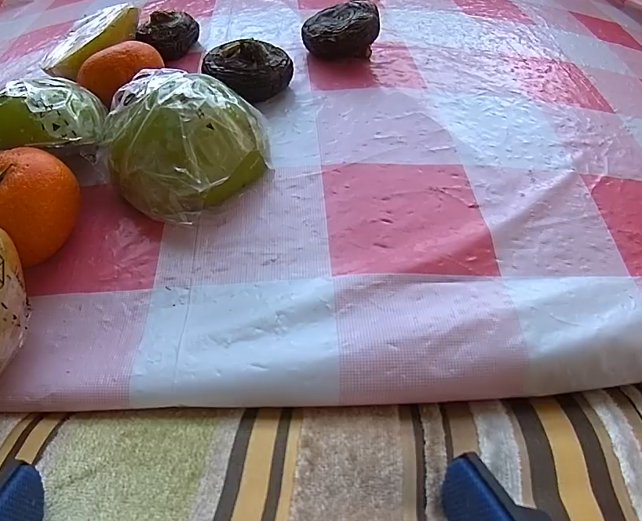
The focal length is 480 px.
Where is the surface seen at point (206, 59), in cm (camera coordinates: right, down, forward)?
(-5.0, -9.6, 21.0)

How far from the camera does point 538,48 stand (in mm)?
271

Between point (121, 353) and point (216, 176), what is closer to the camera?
point (121, 353)

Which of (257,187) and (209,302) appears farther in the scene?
(257,187)

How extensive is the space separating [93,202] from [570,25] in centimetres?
35.8

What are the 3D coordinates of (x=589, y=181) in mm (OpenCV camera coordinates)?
(118, -38, 187)

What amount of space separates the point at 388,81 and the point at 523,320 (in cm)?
13.9

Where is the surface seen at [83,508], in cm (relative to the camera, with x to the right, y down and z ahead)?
(-5.5, 5.7, 9.2)

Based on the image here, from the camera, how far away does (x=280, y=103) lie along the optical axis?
0.702ft

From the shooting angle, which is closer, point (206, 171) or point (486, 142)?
point (206, 171)

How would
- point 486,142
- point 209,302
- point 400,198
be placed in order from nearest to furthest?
point 209,302
point 400,198
point 486,142

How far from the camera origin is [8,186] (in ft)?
0.439

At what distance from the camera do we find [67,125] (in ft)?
0.517

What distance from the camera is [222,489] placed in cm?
10.1

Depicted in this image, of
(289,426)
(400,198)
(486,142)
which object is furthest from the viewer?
(486,142)

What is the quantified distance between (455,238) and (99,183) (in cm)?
13.8

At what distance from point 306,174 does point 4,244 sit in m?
0.110

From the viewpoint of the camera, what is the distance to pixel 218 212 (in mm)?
169

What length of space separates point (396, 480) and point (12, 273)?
11.6cm

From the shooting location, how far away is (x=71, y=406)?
4.73 inches

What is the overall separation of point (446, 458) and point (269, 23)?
0.862 feet

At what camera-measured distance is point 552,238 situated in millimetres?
164

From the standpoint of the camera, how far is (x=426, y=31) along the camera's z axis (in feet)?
0.889
